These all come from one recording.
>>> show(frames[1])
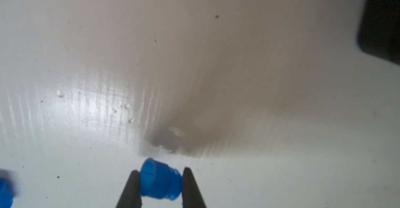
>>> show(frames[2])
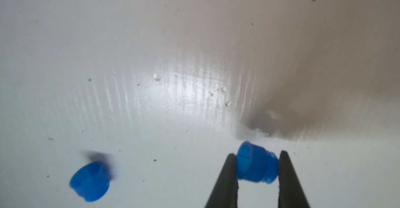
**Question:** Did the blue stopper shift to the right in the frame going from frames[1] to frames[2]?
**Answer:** yes

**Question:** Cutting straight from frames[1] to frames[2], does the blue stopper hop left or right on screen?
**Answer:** right

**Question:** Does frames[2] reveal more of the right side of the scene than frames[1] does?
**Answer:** no

